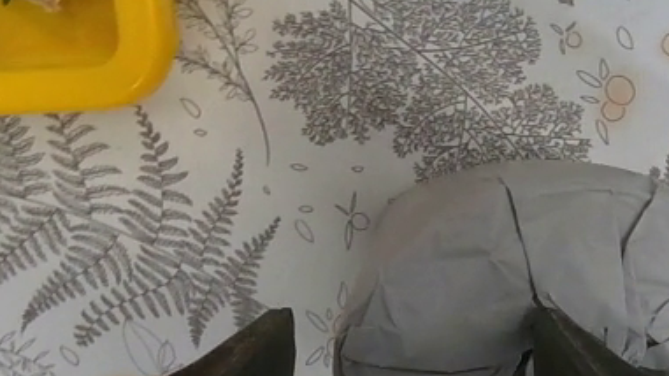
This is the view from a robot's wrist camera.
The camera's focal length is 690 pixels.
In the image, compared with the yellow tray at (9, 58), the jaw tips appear lower.
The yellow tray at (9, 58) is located 18.5 centimetres from the end effector's fingertips.
